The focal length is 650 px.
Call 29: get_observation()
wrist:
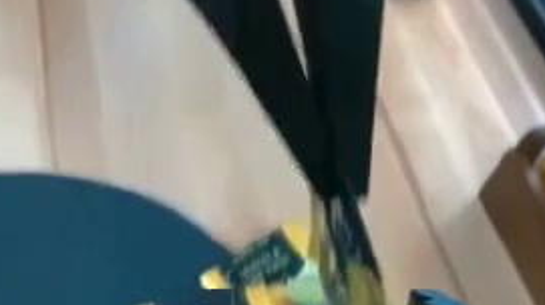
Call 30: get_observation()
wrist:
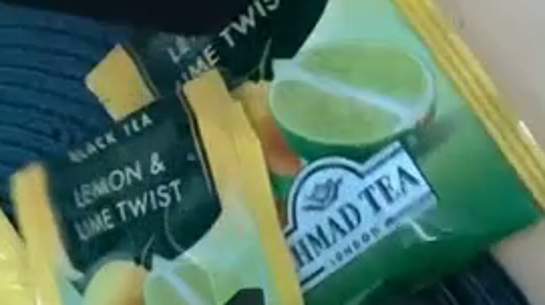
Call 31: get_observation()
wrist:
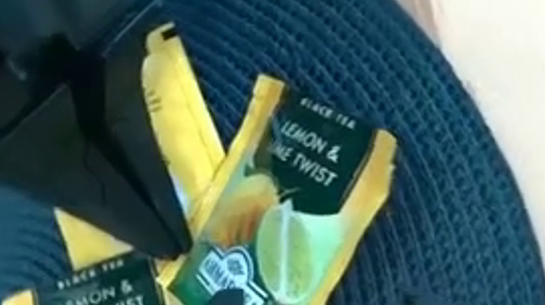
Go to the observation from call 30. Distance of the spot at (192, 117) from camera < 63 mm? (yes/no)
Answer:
No.
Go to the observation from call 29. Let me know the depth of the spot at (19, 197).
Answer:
371 mm.
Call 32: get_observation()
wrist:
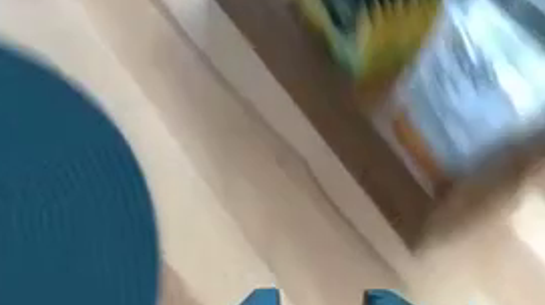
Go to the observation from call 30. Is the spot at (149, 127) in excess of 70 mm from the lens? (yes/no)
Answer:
Yes.
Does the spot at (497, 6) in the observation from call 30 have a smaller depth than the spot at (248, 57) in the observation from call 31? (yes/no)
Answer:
Yes.
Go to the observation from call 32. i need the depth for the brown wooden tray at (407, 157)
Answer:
337 mm.
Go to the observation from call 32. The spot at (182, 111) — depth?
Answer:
400 mm.
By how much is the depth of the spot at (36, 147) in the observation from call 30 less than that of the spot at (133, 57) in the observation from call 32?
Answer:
265 mm.
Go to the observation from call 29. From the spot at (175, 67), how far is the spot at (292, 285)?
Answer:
177 mm.
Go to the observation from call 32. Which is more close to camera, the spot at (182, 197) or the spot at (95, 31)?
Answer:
The spot at (182, 197).
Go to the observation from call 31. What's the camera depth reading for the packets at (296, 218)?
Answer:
193 mm.
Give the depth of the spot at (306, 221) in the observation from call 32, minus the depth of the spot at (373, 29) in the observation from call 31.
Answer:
148 mm.
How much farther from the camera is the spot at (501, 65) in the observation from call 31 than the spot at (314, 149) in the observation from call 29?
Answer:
71 mm.
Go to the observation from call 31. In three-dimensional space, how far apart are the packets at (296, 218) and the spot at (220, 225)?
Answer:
28 mm.
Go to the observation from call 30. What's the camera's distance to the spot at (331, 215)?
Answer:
106 mm.
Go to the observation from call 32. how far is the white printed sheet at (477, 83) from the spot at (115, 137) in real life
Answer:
201 mm.
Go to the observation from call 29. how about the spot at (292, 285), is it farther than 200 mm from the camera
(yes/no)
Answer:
Yes.
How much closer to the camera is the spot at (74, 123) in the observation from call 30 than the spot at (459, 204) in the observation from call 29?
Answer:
248 mm.
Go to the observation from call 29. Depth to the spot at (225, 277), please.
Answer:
352 mm.
